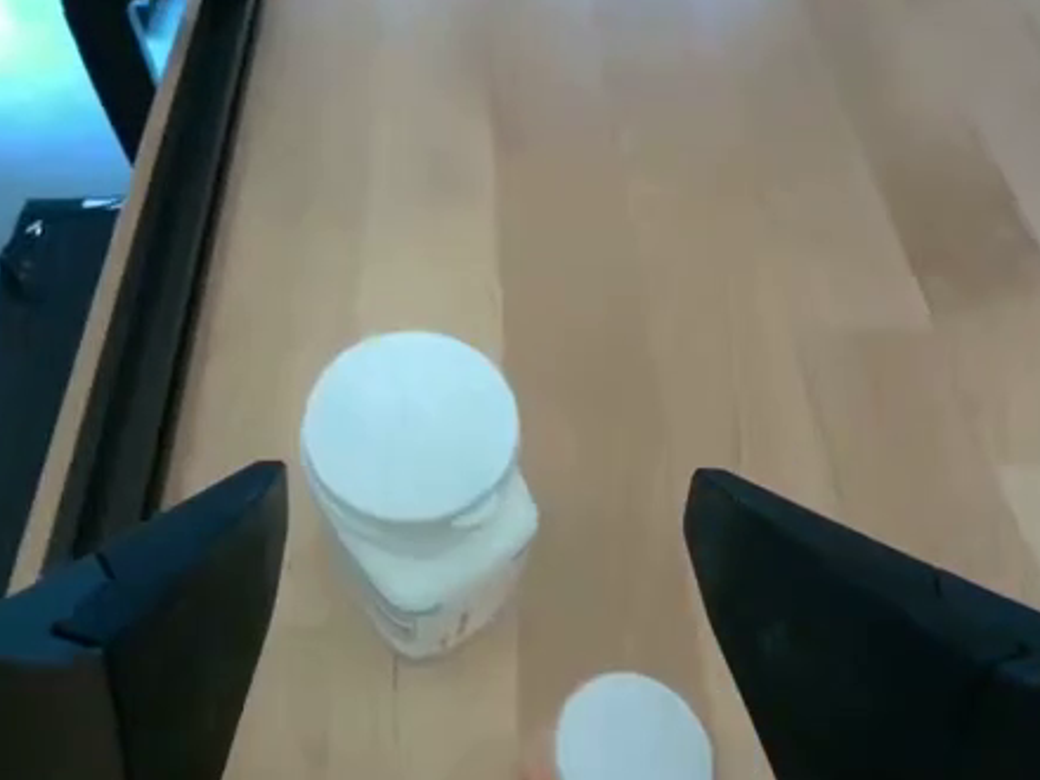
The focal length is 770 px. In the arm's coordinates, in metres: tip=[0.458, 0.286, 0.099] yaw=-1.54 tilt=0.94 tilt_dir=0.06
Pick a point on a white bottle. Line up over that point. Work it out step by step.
White bottle: at (414, 485)
Where the gripper would land: (480, 615)
Offset right in the image ≈ -0.012 m
Offset up in the image ≈ 0.011 m
Image right, in the arm's axes = (cos(yaw), sin(yaw)) = (cos(-1.54), sin(-1.54)) = (0.031, -1.000)
Image up, in the arm's axes = (-sin(yaw), cos(yaw)) = (1.000, 0.031)
Move = offset right · image right + offset up · image up = -0.012 · (0.031, -1.000) + 0.011 · (1.000, 0.031) = (0.011, 0.012) m
Goal = tip + move = (0.458, 0.286) + (0.011, 0.012) = (0.469, 0.298) m
Distance to move = √(0.011² + 0.012²) = 0.016 m
Lined up already (within 0.02 m)? 0.016 < 0.02, so yes
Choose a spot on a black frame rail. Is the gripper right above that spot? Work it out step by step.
Black frame rail: at (169, 291)
Where the gripper would land: (480, 615)
Offset right in the image ≈ -0.093 m
Offset up in the image ≈ 0.109 m
Image right, in the arm's axes = (cos(yaw), sin(yaw)) = (cos(-1.54), sin(-1.54)) = (0.031, -1.000)
Image up, in the arm's axes = (-sin(yaw), cos(yaw)) = (1.000, 0.031)
Move = offset right · image right + offset up · image up = -0.093 · (0.031, -1.000) + 0.109 · (1.000, 0.031) = (0.106, 0.096) m
Goal = tip + move = (0.458, 0.286) + (0.106, 0.096) = (0.564, 0.382) m
Distance to move = √(0.106² + 0.096²) = 0.143 m
Lined up (within 0.02 m)? 0.143 ≥ 0.02, so no
